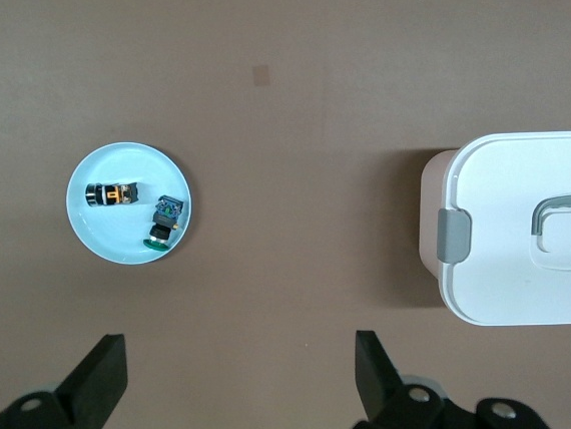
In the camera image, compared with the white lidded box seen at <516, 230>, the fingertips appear lower.
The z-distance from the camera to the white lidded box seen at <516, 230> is 449 millimeters.
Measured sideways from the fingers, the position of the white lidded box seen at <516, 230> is 300 millimeters to the right.
